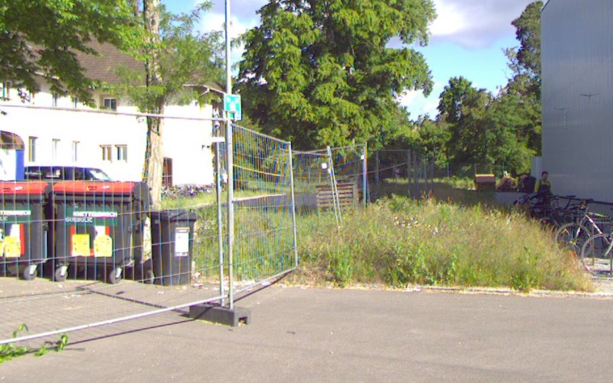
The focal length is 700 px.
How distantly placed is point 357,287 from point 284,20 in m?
40.7

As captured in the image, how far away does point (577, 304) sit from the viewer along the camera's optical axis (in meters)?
8.44

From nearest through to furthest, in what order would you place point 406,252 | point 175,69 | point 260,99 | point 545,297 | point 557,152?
point 545,297 < point 406,252 < point 175,69 < point 557,152 < point 260,99

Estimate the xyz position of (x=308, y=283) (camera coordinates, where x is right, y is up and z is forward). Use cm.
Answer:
(1, -123, 985)

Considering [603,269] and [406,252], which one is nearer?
[406,252]

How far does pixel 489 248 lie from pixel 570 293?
1499 mm

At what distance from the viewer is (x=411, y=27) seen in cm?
6139

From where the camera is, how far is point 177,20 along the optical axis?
2018cm

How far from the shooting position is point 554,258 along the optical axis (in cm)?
1040

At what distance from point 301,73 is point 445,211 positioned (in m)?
35.1

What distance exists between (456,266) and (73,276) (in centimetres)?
554

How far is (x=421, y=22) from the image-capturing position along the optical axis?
6541 cm

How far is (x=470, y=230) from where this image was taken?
1129 centimetres

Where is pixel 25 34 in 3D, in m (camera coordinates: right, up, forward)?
(-5.16, 2.77, 12.37)

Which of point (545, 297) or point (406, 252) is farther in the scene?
point (406, 252)

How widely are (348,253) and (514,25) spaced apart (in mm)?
68971

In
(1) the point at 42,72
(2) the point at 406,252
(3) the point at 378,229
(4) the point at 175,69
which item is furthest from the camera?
(4) the point at 175,69

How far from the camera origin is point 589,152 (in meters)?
40.9

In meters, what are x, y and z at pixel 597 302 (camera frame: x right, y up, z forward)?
(3.41, -1.25, 8.63)

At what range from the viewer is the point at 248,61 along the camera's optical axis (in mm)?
52535

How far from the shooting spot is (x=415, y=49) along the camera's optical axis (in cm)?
6697

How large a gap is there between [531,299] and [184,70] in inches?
548

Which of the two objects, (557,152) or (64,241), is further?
(557,152)
